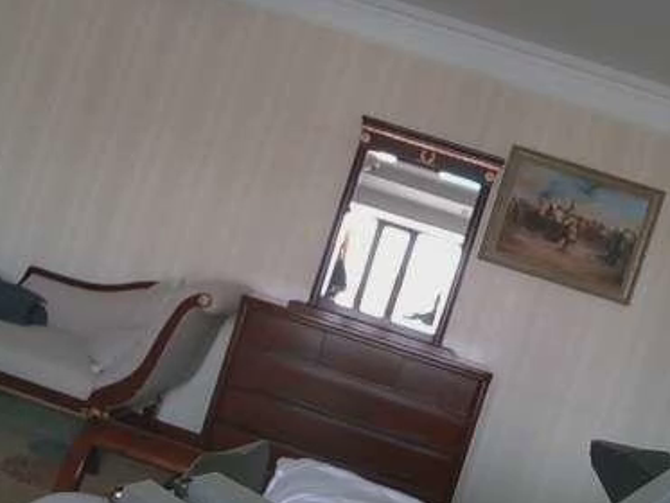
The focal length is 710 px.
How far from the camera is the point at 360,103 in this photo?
3.539 meters

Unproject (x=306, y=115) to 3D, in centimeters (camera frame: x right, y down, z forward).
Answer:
(-13.7, -66.6, 355.9)

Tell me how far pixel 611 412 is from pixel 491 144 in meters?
1.438

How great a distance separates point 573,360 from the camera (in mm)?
3359

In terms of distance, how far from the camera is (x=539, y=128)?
3447 mm

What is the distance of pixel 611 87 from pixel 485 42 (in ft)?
2.150

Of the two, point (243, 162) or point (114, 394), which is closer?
point (114, 394)

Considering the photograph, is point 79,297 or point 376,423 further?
point 79,297

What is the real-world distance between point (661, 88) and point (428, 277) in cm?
146.1

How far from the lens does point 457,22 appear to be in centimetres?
345.8

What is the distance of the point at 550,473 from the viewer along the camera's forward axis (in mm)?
3332

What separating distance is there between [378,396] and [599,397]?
1.158m

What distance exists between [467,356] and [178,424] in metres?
1.433

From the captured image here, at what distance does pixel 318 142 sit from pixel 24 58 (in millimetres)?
1530

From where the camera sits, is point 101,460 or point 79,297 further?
point 79,297

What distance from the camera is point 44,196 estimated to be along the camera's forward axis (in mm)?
3651

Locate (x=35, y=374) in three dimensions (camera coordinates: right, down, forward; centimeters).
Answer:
(-119.0, 49.3, 289.1)

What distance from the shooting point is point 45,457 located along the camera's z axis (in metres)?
2.828

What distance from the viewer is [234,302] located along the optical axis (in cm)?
304.1

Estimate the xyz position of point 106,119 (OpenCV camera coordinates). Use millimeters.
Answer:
(-1123, -651, 3647)

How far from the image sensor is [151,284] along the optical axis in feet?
11.659
